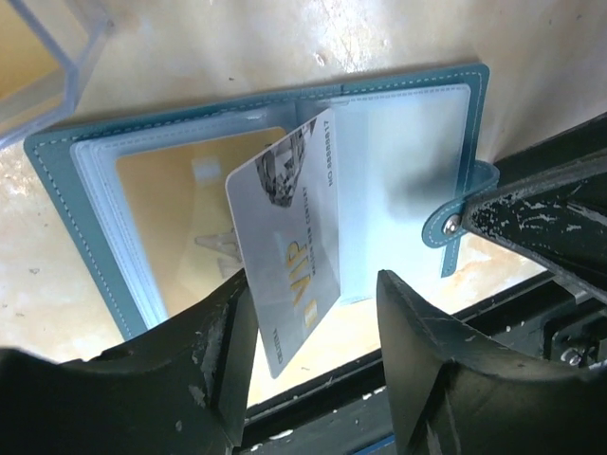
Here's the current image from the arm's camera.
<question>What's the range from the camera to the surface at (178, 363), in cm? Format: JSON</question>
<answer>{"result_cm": 6.9}</answer>
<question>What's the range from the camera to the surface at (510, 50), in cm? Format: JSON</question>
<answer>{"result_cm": 15.2}</answer>
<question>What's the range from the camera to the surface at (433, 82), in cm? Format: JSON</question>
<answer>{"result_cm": 15.1}</answer>
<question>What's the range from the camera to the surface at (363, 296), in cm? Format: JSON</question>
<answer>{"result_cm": 20.6}</answer>
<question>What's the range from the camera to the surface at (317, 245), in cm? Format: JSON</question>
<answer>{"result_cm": 15.1}</answer>
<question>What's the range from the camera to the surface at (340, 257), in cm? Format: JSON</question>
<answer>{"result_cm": 18.3}</answer>
